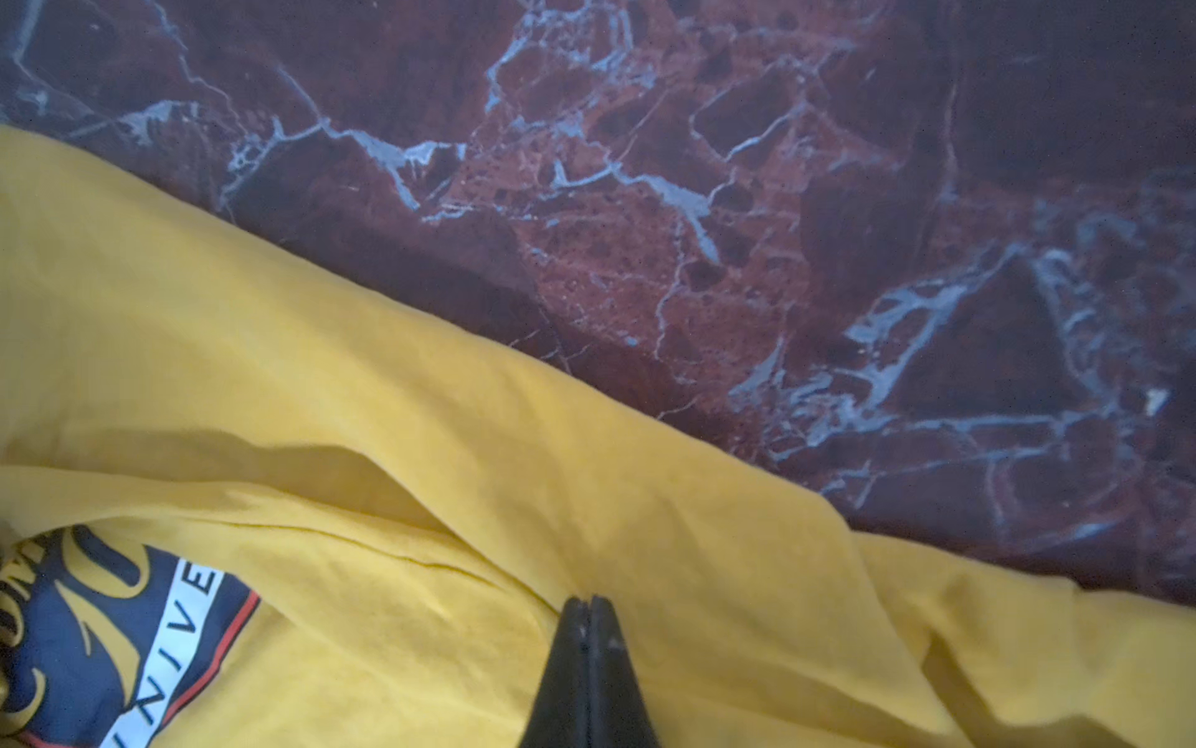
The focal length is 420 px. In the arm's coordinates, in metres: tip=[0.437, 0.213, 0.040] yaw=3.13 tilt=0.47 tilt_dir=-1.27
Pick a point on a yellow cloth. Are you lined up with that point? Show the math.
Yellow cloth: pixel (243, 414)
Where the gripper would land: (589, 572)
Offset right in the image ≈ -0.105 m
Offset up in the image ≈ 0.040 m
Image right, in the arm's axes = (cos(yaw), sin(yaw)) = (cos(3.13), sin(3.13)) = (-1.000, 0.012)
Image up, in the arm's axes = (-sin(yaw), cos(yaw)) = (-0.012, -1.000)
Move = offset right × image right + offset up × image up = -0.105 × (-1.000, 0.012) + 0.040 × (-0.012, -1.000) = (0.105, -0.041) m
Target = tip + move = (0.437, 0.213) + (0.105, -0.041) = (0.542, 0.172) m
Length of the move = √(0.105² + (-0.041)²) = 0.113 m
Lined up (within 0.02 m)? 0.113 ≥ 0.02, so no
